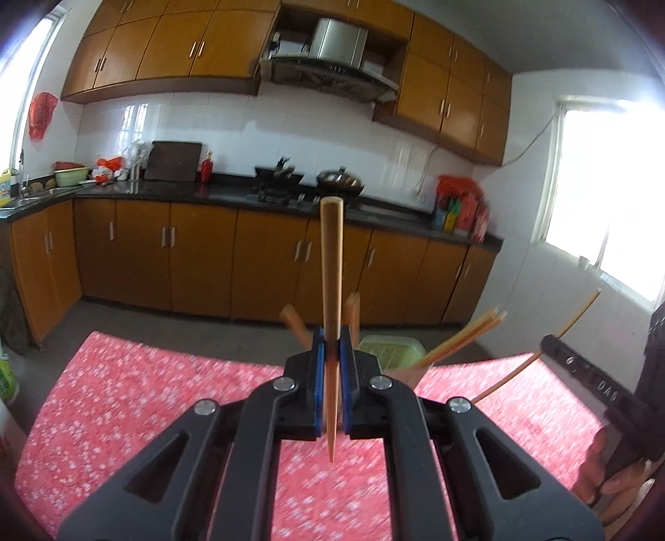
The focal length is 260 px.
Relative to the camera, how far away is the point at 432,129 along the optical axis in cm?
150.2

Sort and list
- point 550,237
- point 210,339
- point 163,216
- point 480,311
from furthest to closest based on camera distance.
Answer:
point 480,311, point 550,237, point 210,339, point 163,216

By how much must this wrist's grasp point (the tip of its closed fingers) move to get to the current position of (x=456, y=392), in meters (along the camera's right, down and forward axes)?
(0.271, 0.227, 0.333)

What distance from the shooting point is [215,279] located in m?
1.348

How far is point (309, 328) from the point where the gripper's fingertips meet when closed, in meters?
1.554

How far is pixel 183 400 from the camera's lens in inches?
12.24

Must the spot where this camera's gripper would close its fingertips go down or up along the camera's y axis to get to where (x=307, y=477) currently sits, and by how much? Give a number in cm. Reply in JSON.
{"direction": "down", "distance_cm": 23.5}

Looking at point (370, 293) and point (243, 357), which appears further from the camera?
point (370, 293)

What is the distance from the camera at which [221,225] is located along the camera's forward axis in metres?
1.241

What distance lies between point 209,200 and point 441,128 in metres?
1.588

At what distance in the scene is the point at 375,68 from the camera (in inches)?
60.81

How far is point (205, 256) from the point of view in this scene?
127.9 centimetres

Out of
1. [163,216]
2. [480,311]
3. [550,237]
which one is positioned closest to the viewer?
[163,216]

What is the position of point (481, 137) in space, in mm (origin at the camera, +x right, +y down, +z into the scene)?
(1203, -1078, 1584)

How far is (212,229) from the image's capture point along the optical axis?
4.047 ft

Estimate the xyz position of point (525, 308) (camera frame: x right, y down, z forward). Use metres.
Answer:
(1.436, 0.270, 1.480)

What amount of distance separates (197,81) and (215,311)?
4.824ft

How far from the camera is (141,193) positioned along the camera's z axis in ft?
3.492

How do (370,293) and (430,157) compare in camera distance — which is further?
(430,157)

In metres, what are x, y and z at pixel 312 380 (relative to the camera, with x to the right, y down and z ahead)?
(-0.007, 0.038, 0.084)

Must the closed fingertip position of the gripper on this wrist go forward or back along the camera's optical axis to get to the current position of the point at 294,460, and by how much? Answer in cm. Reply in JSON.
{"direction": "forward", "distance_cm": 14.6}

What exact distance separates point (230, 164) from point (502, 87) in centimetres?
240.2

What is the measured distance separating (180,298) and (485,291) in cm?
228.4

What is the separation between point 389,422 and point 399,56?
6.810 ft

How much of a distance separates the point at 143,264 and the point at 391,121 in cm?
189.8

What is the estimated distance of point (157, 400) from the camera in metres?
0.288

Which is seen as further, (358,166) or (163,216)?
(358,166)
